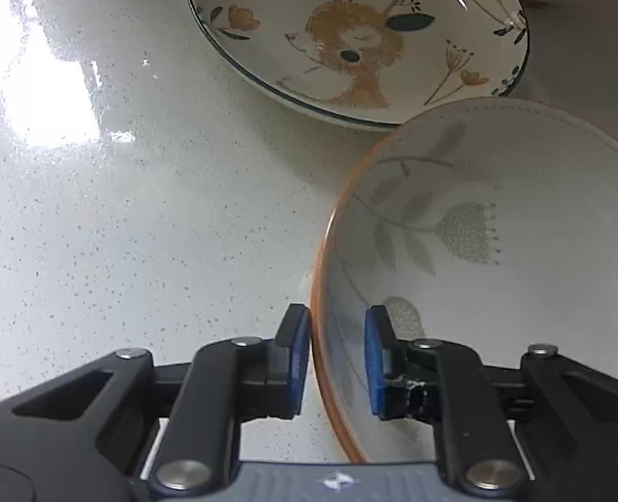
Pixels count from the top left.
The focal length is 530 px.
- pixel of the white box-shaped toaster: Not found
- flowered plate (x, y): (356, 8)
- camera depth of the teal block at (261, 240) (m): Not in the image
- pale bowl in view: Yes
